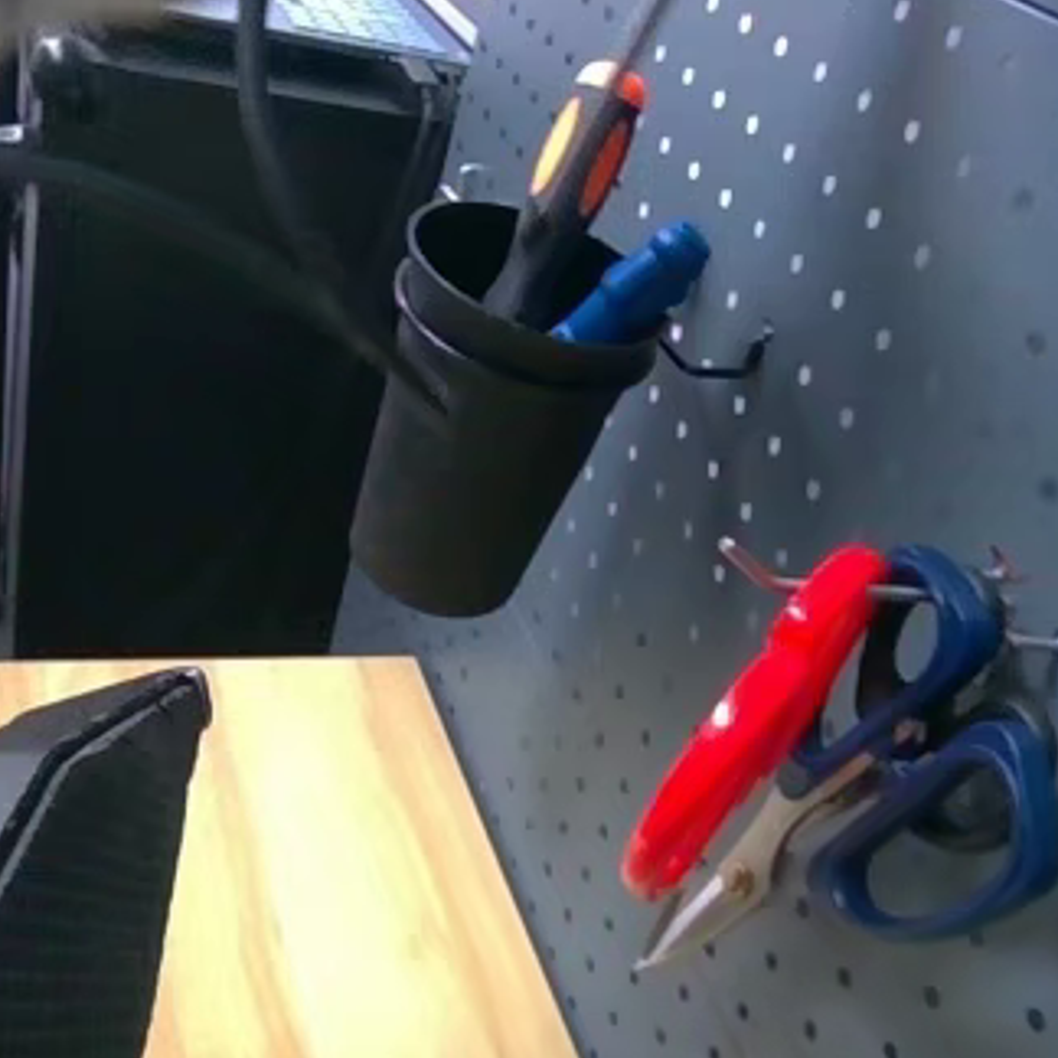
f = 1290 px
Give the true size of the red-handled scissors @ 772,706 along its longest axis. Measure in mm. 97 mm
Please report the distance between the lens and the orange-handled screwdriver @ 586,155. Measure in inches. 14 in
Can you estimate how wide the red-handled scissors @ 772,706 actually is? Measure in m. 0.02 m
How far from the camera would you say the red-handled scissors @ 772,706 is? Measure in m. 0.29 m
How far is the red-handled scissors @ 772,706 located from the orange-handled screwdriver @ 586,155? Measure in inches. 6 in
